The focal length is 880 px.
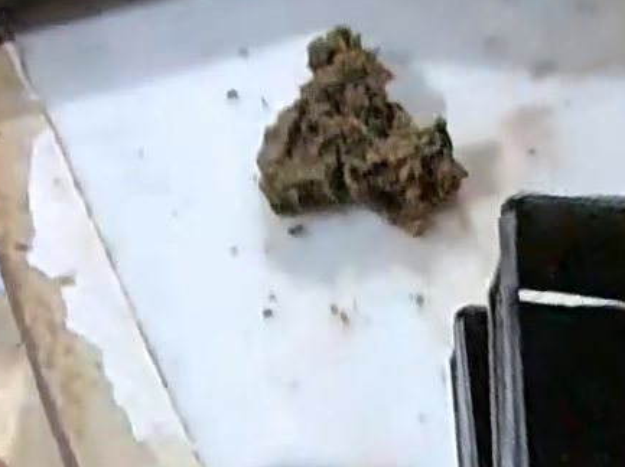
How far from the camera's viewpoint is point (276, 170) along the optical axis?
63.0 centimetres

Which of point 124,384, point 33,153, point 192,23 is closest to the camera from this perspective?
point 124,384

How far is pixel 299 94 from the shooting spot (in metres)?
0.660

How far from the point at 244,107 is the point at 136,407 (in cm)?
24.0

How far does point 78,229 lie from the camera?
635 millimetres

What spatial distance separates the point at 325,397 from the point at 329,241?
0.351 ft

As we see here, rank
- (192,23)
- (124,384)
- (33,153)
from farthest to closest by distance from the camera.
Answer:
(192,23) > (33,153) > (124,384)

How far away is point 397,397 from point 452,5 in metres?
0.376

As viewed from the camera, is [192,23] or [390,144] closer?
[390,144]

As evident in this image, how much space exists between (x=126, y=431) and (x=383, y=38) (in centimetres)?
40.4

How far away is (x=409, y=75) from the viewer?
67.0cm

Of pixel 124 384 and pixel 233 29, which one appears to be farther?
pixel 233 29

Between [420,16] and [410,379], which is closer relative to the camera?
[410,379]

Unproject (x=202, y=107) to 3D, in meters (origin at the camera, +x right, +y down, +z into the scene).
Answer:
(-0.085, -0.099, 0.688)

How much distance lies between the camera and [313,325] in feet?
1.985

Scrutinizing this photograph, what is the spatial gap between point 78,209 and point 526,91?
1.158 feet

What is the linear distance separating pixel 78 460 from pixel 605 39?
56.1 centimetres

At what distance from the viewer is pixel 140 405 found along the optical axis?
0.576 meters

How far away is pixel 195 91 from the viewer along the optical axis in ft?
2.277

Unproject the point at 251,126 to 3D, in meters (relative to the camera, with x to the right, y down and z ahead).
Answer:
(-0.046, -0.082, 0.671)

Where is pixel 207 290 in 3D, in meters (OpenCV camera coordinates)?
(-0.073, 0.038, 0.624)

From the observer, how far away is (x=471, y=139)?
66.3 cm

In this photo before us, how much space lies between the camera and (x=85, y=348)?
1.934 ft
